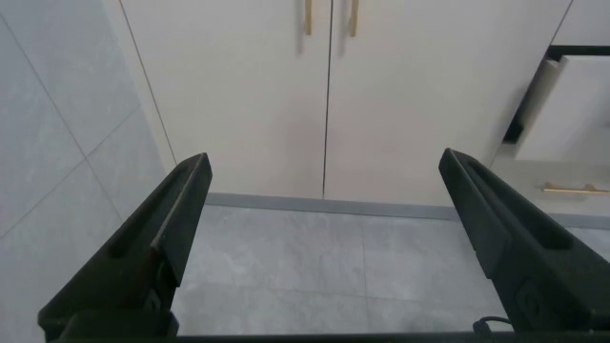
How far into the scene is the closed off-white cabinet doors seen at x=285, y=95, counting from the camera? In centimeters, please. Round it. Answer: About 66 centimeters.
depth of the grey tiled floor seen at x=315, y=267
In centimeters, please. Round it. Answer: About 82 centimeters.
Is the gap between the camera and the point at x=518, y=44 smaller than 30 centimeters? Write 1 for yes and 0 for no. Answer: 0
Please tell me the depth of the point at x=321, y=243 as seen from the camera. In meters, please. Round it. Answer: About 0.88 meters.
